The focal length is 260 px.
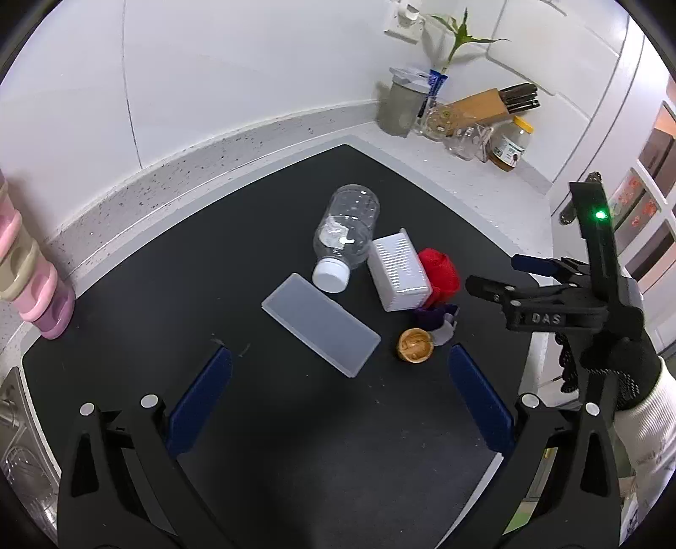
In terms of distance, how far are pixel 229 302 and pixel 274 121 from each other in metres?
0.292

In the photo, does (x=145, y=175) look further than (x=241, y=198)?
No

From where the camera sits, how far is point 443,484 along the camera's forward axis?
16.5cm

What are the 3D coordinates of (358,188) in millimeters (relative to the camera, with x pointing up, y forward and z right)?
(96, 281, 25)

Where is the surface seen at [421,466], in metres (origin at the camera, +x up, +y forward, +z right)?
(-0.171, 0.175, 0.075)

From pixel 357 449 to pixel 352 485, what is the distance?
0.109ft

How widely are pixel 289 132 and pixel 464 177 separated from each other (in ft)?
1.260

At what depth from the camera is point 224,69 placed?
226mm

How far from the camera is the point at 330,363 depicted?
21.5 centimetres

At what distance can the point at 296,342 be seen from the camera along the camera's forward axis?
0.739ft

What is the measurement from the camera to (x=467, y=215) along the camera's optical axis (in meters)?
0.408

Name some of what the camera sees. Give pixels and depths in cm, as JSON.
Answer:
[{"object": "purple-and-grey scrap", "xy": [439, 325], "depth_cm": 22.8}, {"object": "brown nutshell", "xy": [414, 344], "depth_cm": 23.2}, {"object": "flat translucent lid", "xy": [320, 323], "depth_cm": 23.4}, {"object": "white ribbed box", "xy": [399, 272], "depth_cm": 24.0}, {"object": "black mat", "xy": [295, 422], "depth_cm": 18.5}, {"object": "knife block", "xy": [485, 107], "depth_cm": 48.8}]

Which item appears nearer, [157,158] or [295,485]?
[295,485]

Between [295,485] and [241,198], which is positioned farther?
[241,198]

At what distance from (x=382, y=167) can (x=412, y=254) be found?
0.826 ft

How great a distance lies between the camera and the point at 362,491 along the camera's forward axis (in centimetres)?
15.7

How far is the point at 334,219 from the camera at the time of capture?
25.0 cm

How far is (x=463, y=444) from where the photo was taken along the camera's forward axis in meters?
0.191
